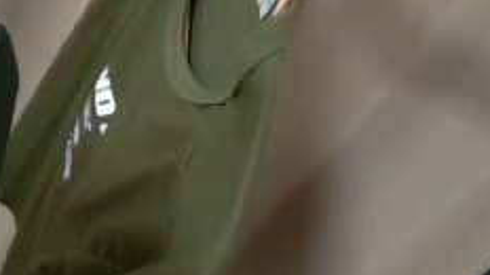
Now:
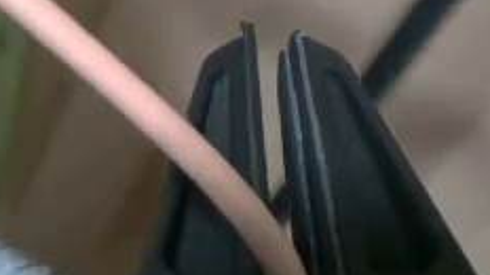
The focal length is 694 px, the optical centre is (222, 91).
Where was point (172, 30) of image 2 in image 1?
[343, 66]
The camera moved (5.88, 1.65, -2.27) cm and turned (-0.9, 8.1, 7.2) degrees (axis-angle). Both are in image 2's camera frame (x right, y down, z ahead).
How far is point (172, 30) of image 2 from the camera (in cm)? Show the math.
In image 1: (343, 66)
Lens distortion: small
Corrected for the turn = (343, 66) rotated by (0.9, -8.1, -7.2) degrees = (239, 47)
Disparity in x = 239 - 172 = 67 px
Pixels from centre = 239 - 222 = 17 px
Depth = (focal length × move right - pixels from centre × move ahead) / disparity = (694 × 5.88 - 17 × (-2.27)) / 67 = (4080.72 - (-38.59)) / 67 = 4119.31 / 67 = 61.5 cm
